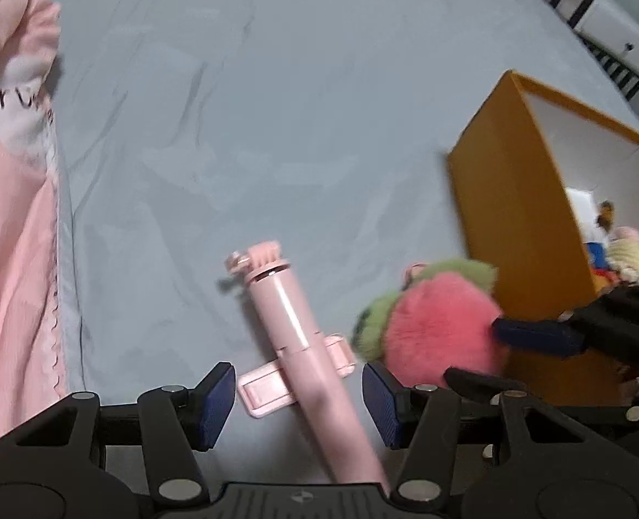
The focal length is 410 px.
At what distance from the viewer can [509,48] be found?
58.6 centimetres

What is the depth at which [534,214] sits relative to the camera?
0.825ft

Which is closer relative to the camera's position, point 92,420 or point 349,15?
point 92,420

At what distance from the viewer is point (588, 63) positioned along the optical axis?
734mm

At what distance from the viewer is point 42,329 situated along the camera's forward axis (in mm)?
204

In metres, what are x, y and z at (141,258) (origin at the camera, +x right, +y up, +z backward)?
(-0.116, 0.002, -0.256)

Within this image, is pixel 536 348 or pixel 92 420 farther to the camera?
pixel 536 348

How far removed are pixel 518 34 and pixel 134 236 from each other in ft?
2.484

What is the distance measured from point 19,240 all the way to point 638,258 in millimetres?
487

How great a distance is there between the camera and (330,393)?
0.727 ft

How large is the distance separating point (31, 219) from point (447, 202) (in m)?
0.325

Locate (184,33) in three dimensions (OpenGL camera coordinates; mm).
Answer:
(-138, 242, -377)

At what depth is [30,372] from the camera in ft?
0.617

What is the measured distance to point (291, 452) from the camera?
0.227m

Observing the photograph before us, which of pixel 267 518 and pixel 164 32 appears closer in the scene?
pixel 267 518

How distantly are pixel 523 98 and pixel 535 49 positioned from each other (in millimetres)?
532

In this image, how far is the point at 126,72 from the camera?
330 millimetres
